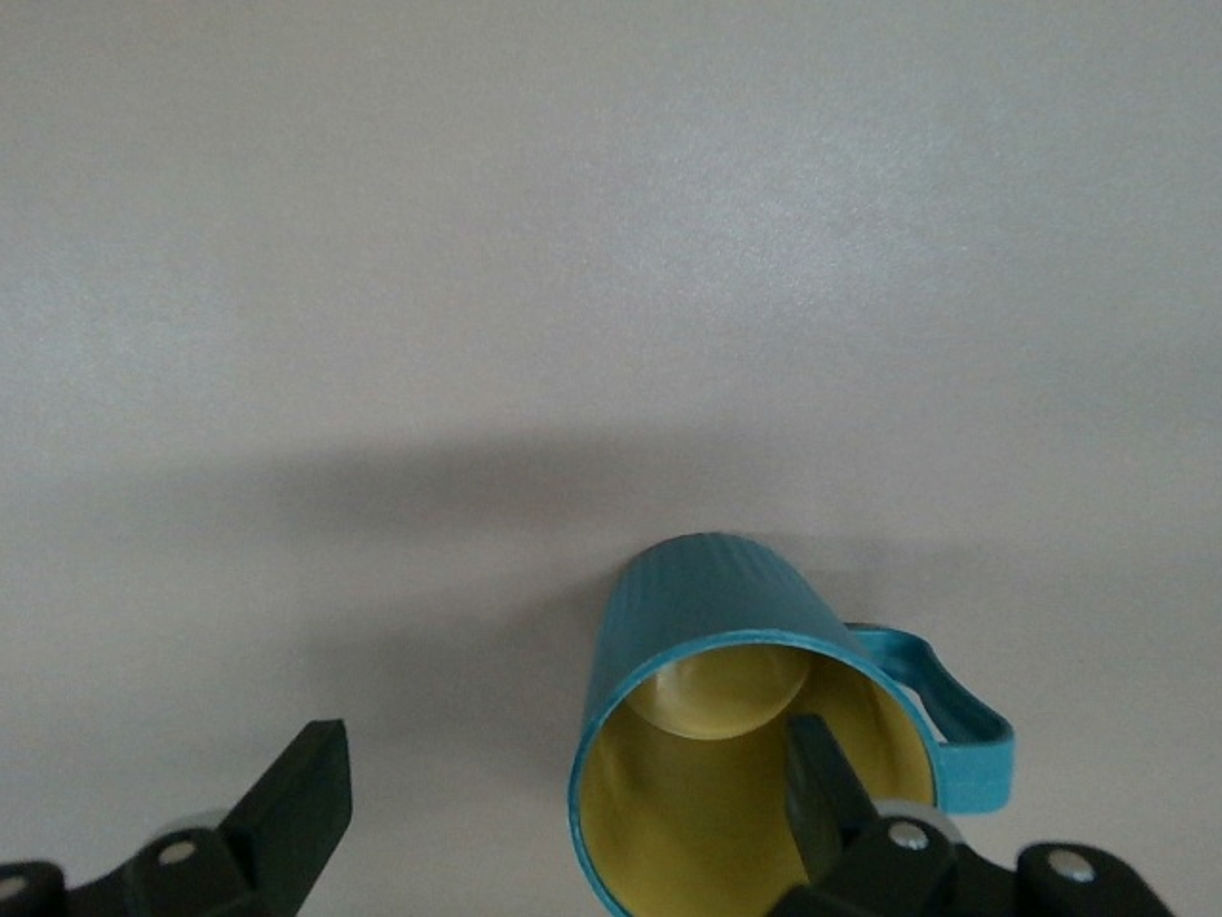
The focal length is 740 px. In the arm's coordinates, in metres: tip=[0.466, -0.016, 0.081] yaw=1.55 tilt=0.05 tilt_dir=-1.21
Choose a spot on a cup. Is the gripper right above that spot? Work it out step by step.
Cup: pixel (716, 612)
Where the gripper would land: (566, 730)
Error right in the image ≈ 0.034 m
Error up in the image ≈ 0.024 m
Image right, in the arm's axes = (cos(yaw), sin(yaw)) = (cos(1.55), sin(1.55)) = (0.021, 1.000)
Image up, in the arm's axes = (-sin(yaw), cos(yaw)) = (-1.000, 0.021)
Move = error right × image right + error up × image up = 0.034 × (0.021, 1.000) + 0.024 × (-1.000, 0.021) = (-0.023, 0.035) m
Goal = tip + move = (0.466, -0.016) + (-0.023, 0.035) = (0.443, 0.019) m
Length of the move = √((-0.023)² + 0.035²) = 0.042 m
Lined up (within 0.02 m)? 0.042 ≥ 0.02, so no
